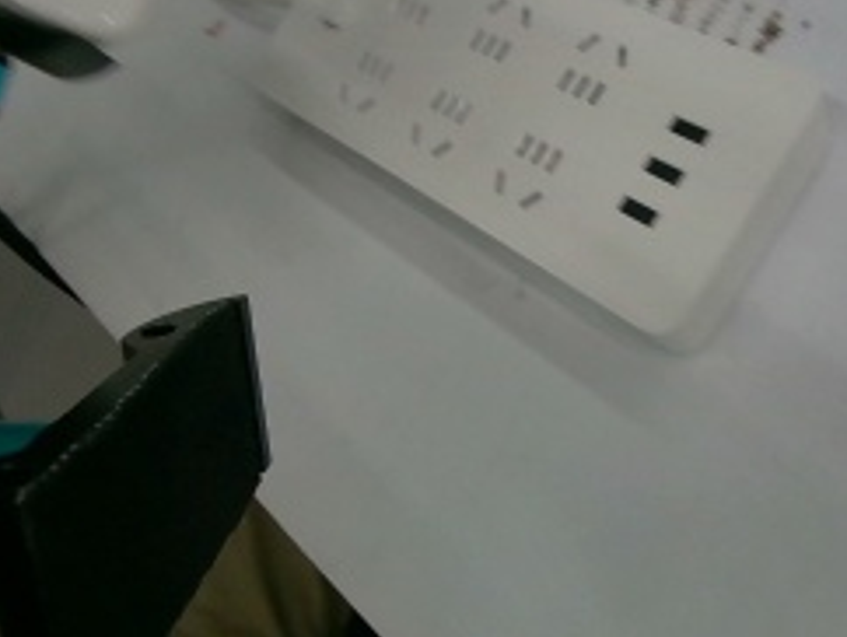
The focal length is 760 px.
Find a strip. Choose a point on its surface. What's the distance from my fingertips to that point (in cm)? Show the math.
Where the fingertips would meet: pixel (598, 320), depth: about 11.2 cm
Strip: pixel (551, 120), depth: about 24.2 cm
Ahead = object depth - fingertip depth = 24.2 - 11.2 = 13.0 cm
Right of the fingertips: about -0.5 cm
Down from the fingertips: about -5.6 cm
Distance = sqrt(ahead^2 + right^2 + down^2) = sqrt(13.0^2 + (-0.5)^2 + (-5.6)^2) = 14.2 cm
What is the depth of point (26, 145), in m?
0.420
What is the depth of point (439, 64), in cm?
26.9
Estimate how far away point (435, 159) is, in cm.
25.8
